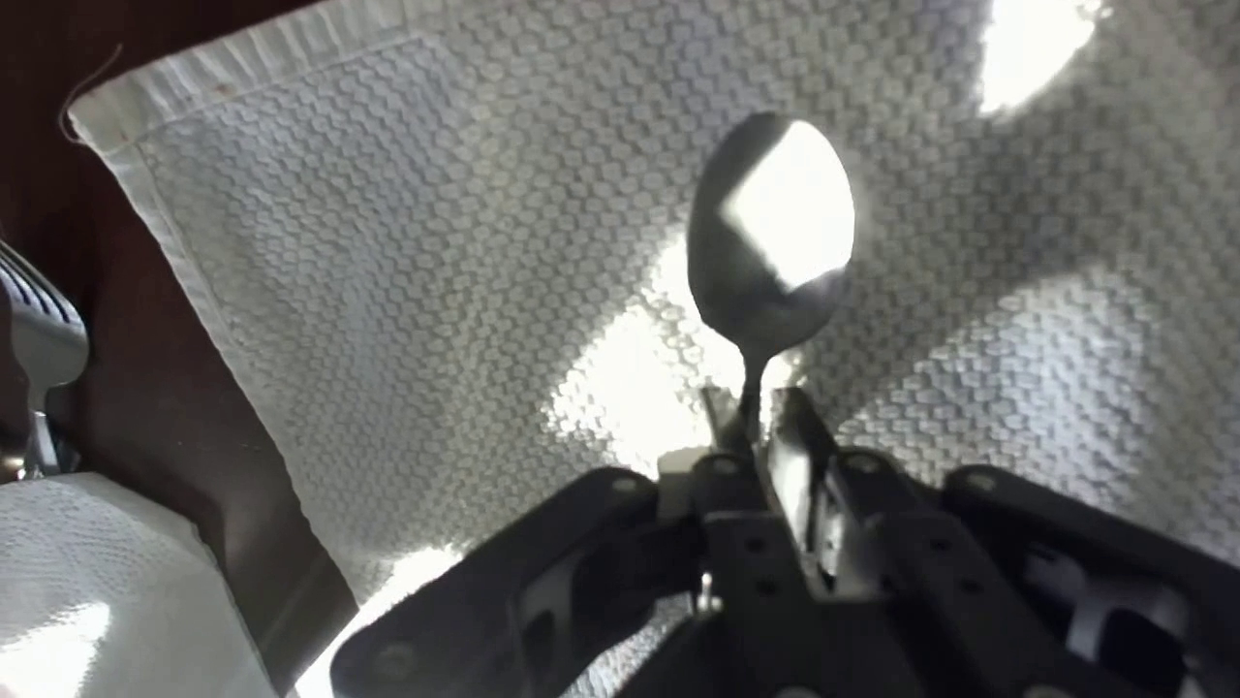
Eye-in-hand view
Question: Please report the distance between the lens and the fork at pixel 48,343. I need it in centimeters.
Answer: 22.3cm.

Question: Can you estimate how wide the metal spoon at pixel 775,282 actually is in centimeters?
Answer: 3.2cm.

Question: If you measured the metal spoon at pixel 775,282 with a tape, what would you get along its longest side in centimeters?
Answer: 4.9cm.

